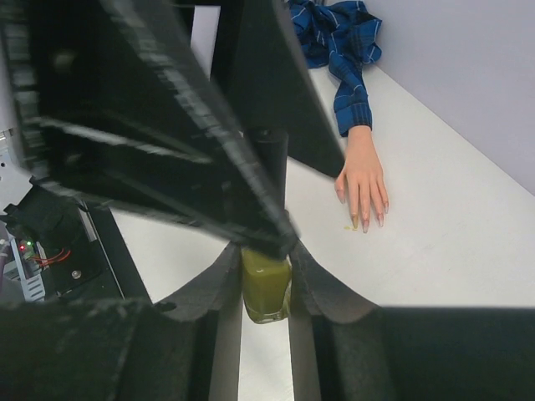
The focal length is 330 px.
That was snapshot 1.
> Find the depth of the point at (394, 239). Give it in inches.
Roughly 22.7 in.
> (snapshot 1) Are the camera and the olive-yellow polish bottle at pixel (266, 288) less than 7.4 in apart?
Yep.
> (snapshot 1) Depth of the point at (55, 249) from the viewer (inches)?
Roughly 21.0 in.
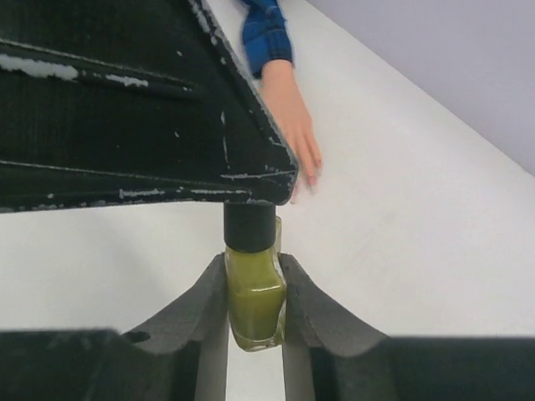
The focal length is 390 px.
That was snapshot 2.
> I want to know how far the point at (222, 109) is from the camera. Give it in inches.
Roughly 3.5 in.
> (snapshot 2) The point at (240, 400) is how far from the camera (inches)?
Roughly 14.4 in.
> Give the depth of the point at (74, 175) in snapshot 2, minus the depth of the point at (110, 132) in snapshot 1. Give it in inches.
-0.9 in.
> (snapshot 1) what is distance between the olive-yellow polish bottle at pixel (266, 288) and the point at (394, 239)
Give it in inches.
Roughly 20.4 in.
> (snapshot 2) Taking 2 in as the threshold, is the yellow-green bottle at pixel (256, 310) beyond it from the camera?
Yep.
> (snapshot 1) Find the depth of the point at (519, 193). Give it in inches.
Roughly 24.8 in.
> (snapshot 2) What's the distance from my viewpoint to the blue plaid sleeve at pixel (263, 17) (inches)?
Roughly 24.3 in.
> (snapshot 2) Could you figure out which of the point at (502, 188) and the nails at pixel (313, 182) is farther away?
The point at (502, 188).
